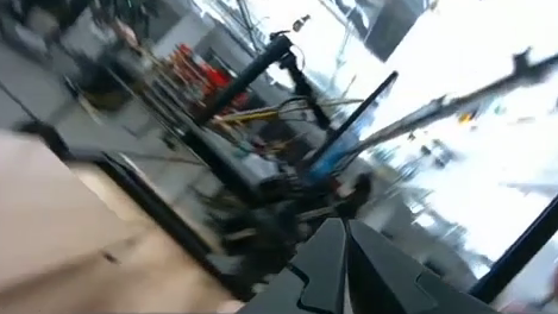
Query: Is the spot at (303, 233) further away from the camera than the spot at (280, 1)?
Result: no
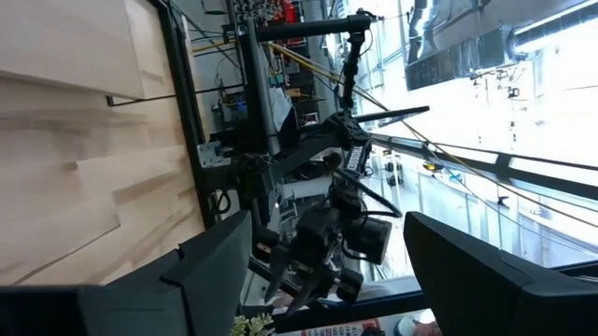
Query: Is the spot at (580, 74) further away from the camera than the spot at (174, 273)?
Result: yes
